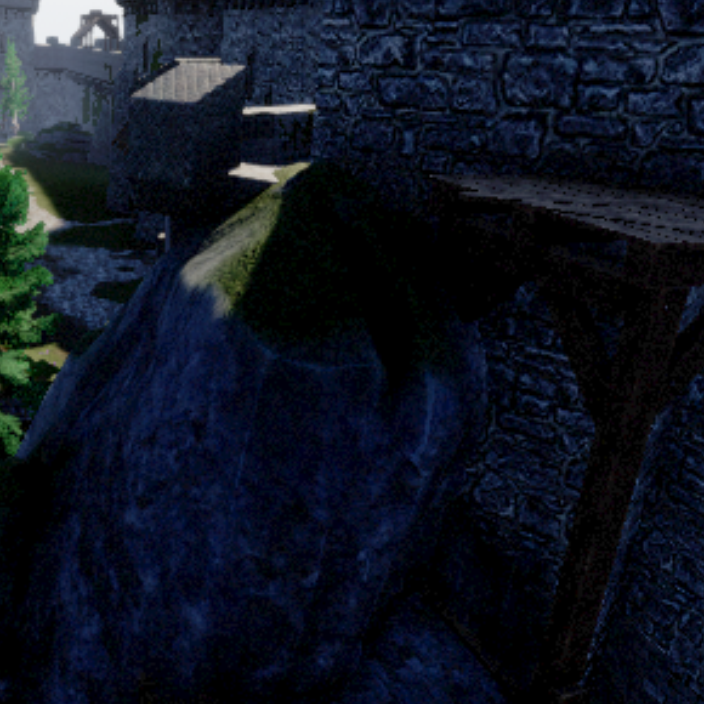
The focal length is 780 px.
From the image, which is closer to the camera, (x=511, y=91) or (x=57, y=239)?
(x=511, y=91)

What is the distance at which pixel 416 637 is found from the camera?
943 cm

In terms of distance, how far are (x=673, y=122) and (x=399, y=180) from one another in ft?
10.3

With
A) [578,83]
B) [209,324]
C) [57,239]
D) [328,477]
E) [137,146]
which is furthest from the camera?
[57,239]

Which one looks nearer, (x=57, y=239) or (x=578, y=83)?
(x=578, y=83)

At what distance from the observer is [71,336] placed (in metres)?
30.9

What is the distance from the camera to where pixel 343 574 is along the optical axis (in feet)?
26.1

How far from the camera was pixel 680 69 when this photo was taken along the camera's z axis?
862 centimetres

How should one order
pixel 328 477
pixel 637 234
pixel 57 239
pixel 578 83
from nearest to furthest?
1. pixel 637 234
2. pixel 328 477
3. pixel 578 83
4. pixel 57 239

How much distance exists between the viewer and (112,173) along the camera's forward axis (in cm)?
5246

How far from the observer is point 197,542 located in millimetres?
8166

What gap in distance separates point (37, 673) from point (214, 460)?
4.25m

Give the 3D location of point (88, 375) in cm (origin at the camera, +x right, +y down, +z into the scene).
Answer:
(-415, 36, 1164)

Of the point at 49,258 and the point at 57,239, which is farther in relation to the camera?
the point at 57,239

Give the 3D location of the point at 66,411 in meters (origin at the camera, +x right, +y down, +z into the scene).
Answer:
(-4.52, 0.94, 11.64)

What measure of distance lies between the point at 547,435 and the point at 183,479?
183 inches

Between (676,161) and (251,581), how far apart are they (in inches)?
243

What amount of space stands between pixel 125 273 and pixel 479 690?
34633 millimetres

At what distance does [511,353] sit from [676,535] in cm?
328

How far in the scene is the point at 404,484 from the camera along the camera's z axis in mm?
7981

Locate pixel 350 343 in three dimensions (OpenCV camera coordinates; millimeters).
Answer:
(-74, -91, 8089)

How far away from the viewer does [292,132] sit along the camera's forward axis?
1690cm

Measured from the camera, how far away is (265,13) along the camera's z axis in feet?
99.6
